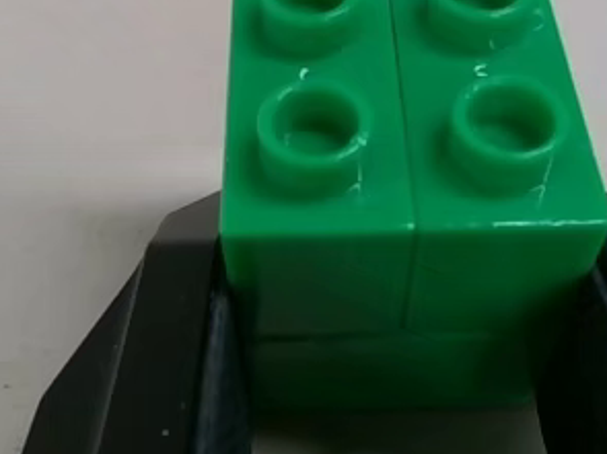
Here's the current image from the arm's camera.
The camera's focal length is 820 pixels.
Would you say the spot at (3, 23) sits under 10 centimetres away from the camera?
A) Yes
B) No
B
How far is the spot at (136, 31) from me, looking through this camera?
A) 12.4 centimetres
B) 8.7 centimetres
A
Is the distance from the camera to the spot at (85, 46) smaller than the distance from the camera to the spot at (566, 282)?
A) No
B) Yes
A
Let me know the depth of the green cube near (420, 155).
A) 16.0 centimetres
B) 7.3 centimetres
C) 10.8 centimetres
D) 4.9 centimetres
B
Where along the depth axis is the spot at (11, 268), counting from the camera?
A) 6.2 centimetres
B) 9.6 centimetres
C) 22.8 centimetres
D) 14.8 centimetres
B
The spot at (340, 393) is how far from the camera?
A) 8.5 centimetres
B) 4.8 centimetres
A
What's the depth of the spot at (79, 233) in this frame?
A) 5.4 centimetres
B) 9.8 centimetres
B
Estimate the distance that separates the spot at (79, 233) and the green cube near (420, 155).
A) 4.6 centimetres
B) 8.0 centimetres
A
